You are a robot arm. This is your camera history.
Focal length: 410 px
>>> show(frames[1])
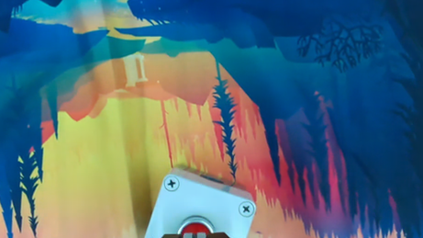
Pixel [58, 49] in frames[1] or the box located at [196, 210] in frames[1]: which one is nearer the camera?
The box located at [196, 210] in frames[1], by the look of it.
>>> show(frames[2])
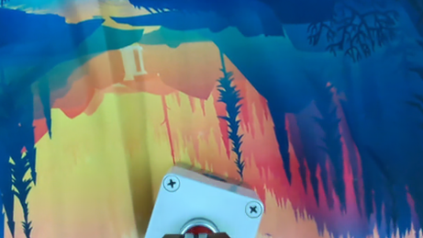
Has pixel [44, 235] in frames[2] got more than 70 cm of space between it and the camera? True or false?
False.
